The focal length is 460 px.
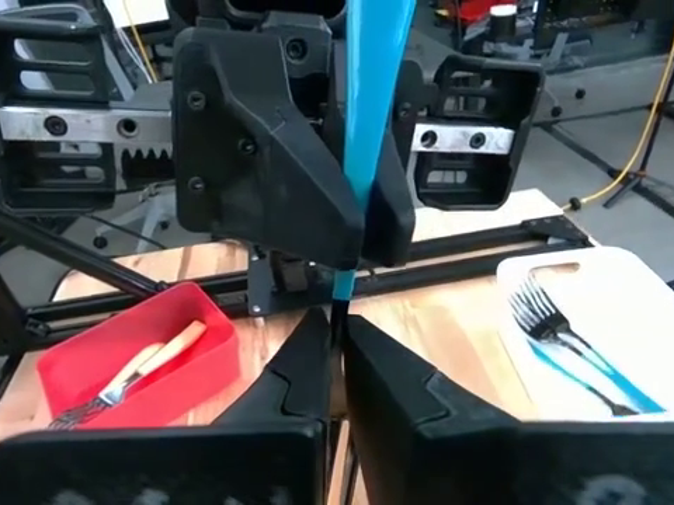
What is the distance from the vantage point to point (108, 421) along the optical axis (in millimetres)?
394

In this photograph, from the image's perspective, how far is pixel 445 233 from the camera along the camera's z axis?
0.671 meters

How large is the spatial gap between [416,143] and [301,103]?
0.046 m

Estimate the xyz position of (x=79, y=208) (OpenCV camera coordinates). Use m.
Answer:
(-0.085, -0.015, 0.144)

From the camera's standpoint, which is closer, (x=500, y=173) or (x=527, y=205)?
(x=500, y=173)

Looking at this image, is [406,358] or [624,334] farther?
[624,334]

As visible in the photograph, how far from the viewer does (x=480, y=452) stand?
0.044 m

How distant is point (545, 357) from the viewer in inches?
18.32

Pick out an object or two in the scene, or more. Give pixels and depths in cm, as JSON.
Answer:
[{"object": "blue-handled fork", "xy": [575, 349], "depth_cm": 46.8}]

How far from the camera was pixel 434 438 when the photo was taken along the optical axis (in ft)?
0.182

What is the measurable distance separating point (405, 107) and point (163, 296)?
1.451 ft

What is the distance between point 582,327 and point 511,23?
194.1 centimetres

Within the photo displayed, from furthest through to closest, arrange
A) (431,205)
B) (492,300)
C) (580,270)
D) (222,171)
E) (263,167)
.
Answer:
(492,300) > (580,270) > (431,205) > (222,171) > (263,167)

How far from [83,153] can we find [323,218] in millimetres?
98

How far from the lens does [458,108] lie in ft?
0.569

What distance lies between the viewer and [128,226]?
2325 mm

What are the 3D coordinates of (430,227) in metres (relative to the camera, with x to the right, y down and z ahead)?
(0.137, -0.036, 0.686)

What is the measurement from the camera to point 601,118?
123.07 inches
